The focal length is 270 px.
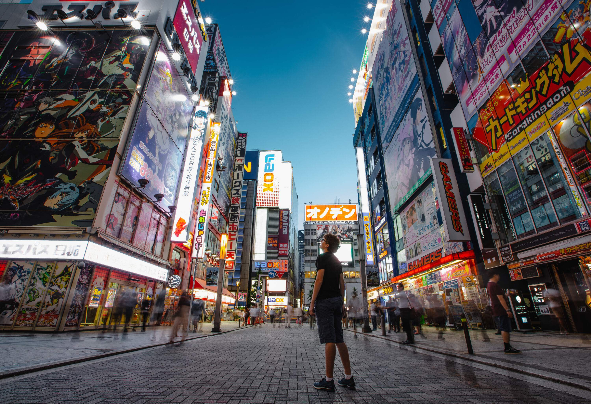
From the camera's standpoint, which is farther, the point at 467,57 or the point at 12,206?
the point at 467,57

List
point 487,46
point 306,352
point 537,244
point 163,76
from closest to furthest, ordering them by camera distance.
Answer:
1. point 306,352
2. point 537,244
3. point 487,46
4. point 163,76

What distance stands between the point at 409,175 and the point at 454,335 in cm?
1349

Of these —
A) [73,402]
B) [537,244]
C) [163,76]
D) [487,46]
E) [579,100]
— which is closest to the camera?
[73,402]

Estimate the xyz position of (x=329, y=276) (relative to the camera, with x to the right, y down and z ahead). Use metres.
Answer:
(0.47, 1.02, 3.73)

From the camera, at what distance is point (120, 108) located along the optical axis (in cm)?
1466

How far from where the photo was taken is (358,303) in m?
15.4

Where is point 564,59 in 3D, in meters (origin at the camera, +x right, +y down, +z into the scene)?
(8.99, -4.76, 9.09)

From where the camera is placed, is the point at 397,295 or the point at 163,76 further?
the point at 163,76

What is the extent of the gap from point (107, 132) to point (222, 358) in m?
13.6

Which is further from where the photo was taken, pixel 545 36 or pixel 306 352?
pixel 545 36

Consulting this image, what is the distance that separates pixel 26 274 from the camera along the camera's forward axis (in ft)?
36.3

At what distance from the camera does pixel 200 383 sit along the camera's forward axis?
11.1ft

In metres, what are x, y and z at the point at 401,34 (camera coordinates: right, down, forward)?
(9.58, -15.15, 24.66)

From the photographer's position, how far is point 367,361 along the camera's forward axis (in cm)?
533

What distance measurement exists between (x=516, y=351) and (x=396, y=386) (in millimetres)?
4203

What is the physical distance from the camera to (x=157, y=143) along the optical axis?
17.3m

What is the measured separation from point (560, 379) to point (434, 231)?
15911 mm

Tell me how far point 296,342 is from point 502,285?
10.6m

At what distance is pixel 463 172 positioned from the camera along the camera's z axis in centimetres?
1496

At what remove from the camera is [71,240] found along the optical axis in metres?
11.4

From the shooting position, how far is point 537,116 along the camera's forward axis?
1032cm

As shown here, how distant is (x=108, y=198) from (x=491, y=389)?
1503cm
